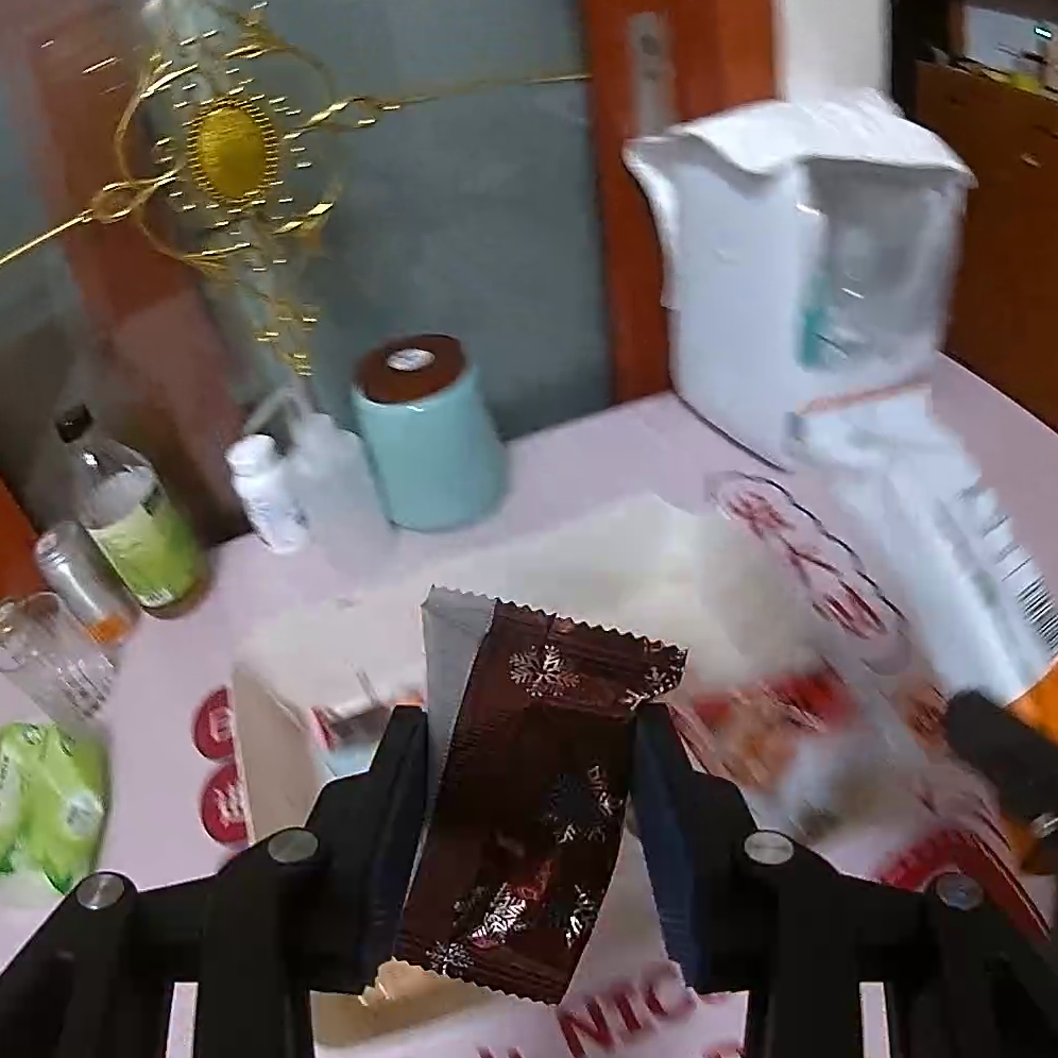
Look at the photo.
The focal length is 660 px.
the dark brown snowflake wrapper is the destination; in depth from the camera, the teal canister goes closer
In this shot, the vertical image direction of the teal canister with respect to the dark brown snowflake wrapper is up.
